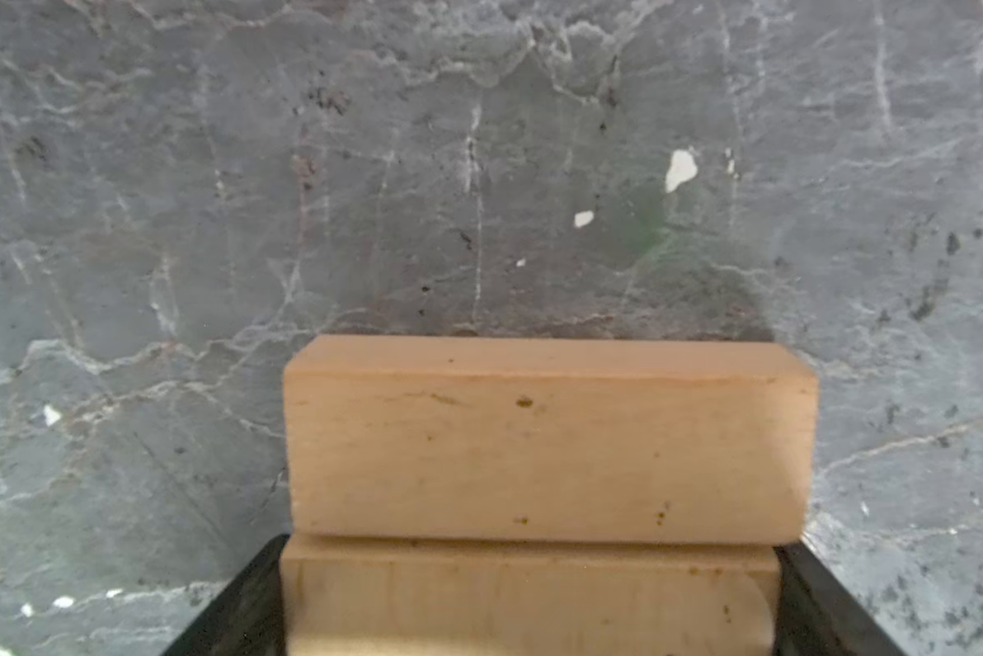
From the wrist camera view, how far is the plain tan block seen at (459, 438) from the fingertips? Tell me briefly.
3.3 cm in a straight line.

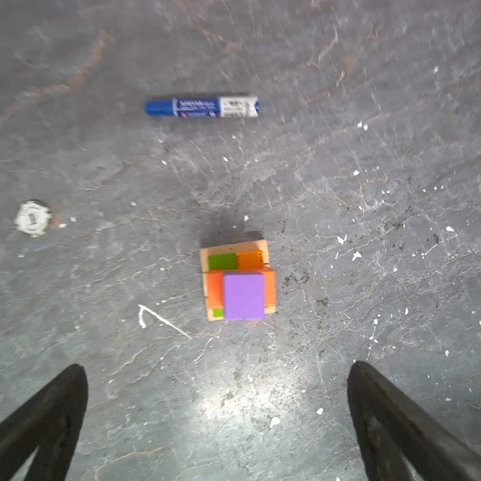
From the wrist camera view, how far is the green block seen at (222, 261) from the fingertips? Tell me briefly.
19.0 cm in a straight line.

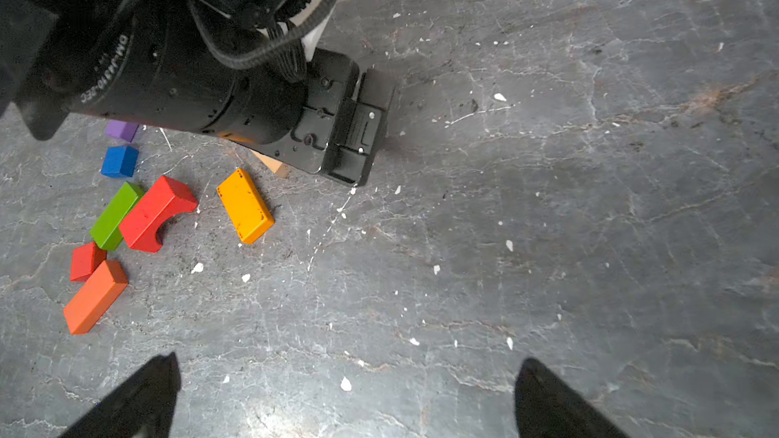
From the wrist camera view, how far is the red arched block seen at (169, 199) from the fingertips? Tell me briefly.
26.7 cm in a straight line.

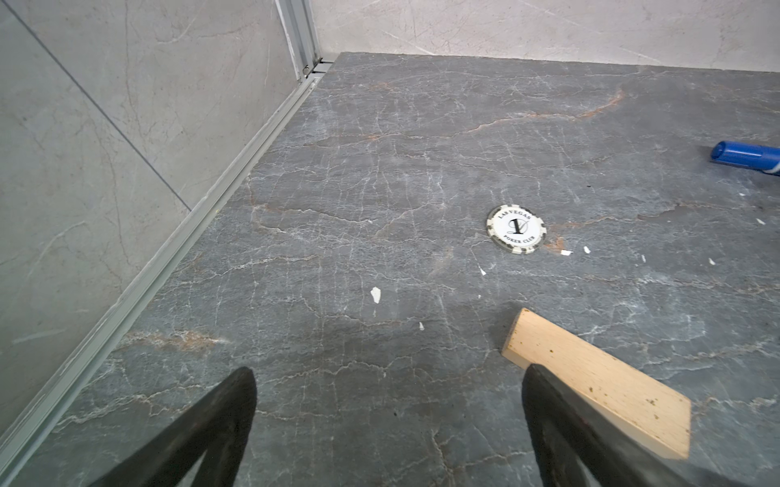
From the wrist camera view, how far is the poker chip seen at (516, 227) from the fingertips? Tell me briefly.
14.7 cm in a straight line.

